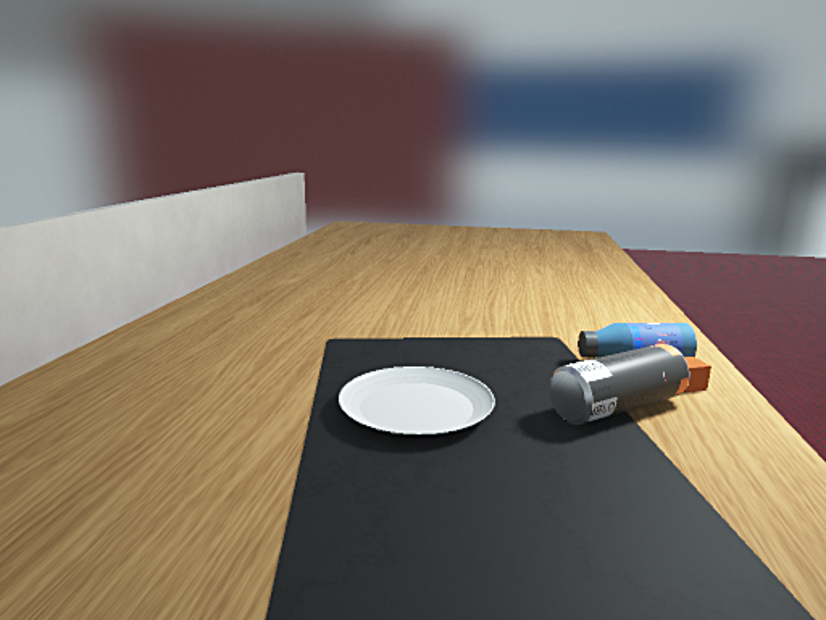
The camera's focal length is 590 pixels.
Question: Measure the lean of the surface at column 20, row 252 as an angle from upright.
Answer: 0°

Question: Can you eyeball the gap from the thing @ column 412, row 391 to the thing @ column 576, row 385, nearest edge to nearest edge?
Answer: 0.05 metres

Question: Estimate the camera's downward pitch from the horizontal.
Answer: 17°

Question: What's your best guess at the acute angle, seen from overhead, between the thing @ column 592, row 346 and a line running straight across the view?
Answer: 2°

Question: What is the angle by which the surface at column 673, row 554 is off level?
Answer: 0°

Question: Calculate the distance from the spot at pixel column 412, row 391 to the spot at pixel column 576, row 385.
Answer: 0.16 metres

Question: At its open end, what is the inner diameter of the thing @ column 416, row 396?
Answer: 0.14 metres

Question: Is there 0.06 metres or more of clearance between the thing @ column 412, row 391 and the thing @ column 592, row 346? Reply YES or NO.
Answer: YES

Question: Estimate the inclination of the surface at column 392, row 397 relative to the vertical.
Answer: 90°

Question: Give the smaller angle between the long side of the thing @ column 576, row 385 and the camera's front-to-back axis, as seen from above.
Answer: 61°

